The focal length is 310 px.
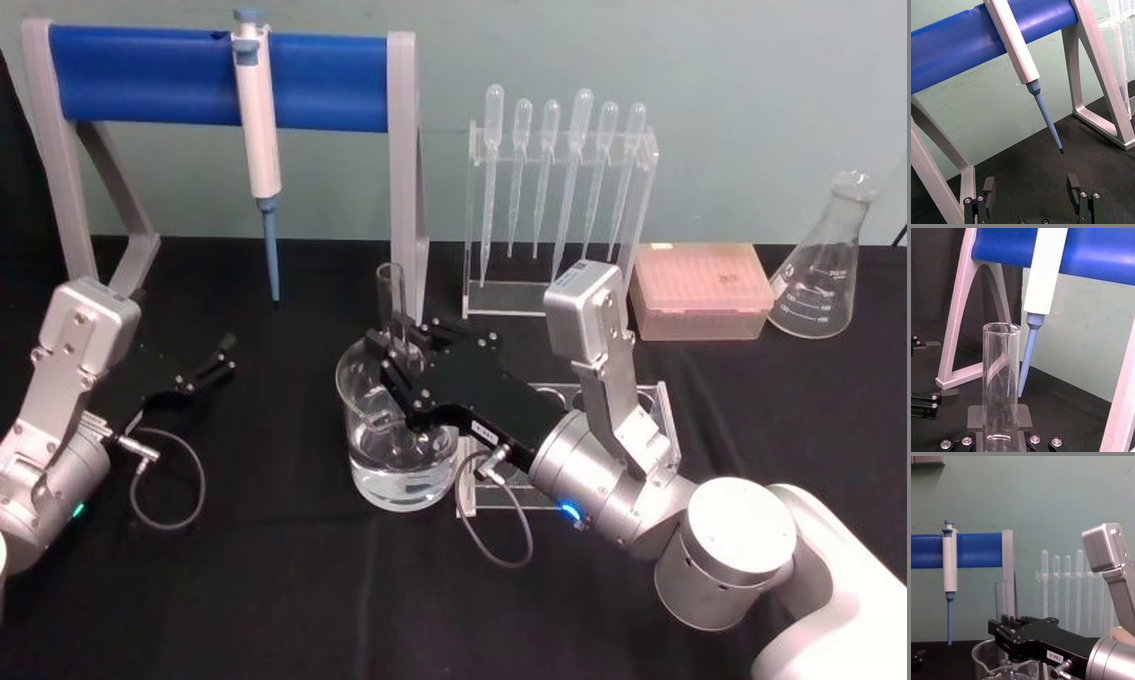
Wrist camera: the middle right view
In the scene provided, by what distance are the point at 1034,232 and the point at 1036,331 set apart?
0.383 feet

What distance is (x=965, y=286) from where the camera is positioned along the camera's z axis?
460 millimetres

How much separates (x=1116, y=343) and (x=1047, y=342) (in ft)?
0.75

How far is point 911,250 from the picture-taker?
2.347 ft

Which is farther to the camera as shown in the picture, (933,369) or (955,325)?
(933,369)

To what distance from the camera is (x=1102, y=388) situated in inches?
34.95

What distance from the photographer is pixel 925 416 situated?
303 mm

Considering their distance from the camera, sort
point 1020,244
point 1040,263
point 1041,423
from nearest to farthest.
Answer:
point 1040,263, point 1020,244, point 1041,423

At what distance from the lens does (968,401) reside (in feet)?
1.55

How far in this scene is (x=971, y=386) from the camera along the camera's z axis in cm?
50.9

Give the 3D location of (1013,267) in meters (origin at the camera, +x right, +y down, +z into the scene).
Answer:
(-0.030, -0.207, 0.871)

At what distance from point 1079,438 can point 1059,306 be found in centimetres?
53.9

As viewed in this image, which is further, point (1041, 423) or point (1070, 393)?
point (1070, 393)

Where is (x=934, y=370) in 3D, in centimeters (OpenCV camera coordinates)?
(-16.1, 5.5, 54.4)

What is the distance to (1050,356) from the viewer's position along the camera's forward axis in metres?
0.99

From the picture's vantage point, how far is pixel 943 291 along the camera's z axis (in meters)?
0.81

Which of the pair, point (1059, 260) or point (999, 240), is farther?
point (999, 240)

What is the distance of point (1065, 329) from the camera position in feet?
3.00

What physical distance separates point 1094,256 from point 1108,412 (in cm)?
25.0

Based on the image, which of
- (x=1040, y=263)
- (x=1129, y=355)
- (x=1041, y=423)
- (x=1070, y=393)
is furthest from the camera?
(x=1070, y=393)

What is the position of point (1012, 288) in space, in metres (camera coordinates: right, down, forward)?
(-0.033, -0.153, 0.896)

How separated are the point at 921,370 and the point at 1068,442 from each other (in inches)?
11.19

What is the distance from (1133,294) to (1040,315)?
1.572 ft
